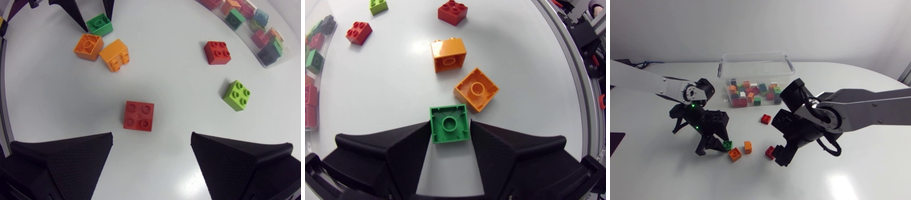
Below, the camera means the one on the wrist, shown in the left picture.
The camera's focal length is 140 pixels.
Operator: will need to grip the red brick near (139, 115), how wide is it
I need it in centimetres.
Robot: ~3.2 centimetres.
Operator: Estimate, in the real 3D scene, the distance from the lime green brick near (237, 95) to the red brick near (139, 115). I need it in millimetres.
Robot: ~132 millimetres.
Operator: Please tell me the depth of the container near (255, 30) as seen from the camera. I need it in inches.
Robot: ~6.4 inches.
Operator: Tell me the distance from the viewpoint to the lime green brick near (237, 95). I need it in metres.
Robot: ~0.160 metres.
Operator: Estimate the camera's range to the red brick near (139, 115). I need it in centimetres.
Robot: ~14.9 centimetres.
